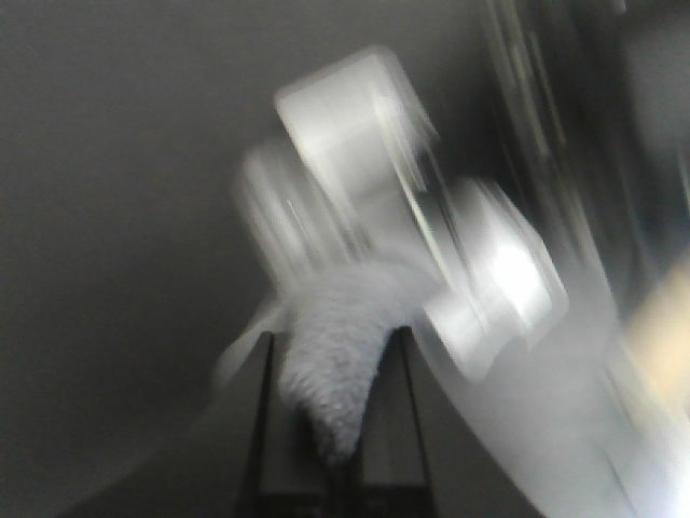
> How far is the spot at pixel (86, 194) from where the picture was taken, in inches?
15
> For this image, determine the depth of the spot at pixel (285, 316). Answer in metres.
0.11
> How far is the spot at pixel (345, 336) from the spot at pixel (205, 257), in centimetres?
32
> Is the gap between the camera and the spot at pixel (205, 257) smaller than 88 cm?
Yes.
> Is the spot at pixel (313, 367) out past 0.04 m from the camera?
Yes.
